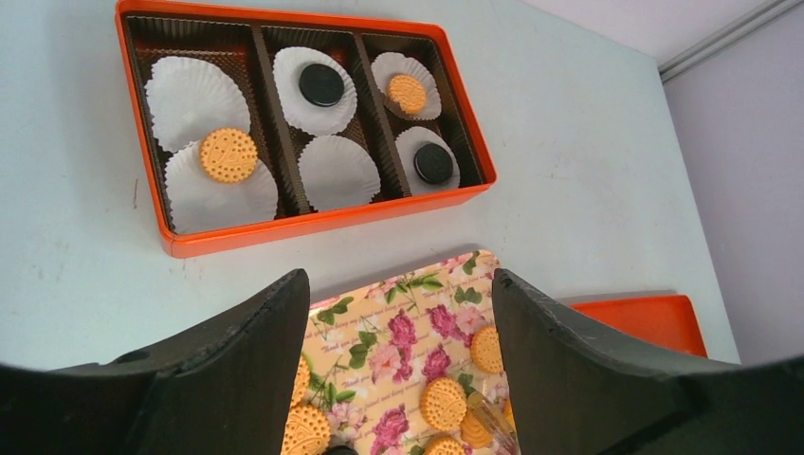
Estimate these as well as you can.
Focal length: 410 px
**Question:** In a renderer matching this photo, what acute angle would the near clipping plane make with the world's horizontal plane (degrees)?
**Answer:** 32°

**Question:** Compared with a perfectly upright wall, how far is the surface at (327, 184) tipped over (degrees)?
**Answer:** 83°

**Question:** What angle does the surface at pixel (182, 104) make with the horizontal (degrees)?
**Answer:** 17°

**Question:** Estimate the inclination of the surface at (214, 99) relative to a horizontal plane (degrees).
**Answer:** 10°

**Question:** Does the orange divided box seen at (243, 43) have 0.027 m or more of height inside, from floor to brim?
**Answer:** yes

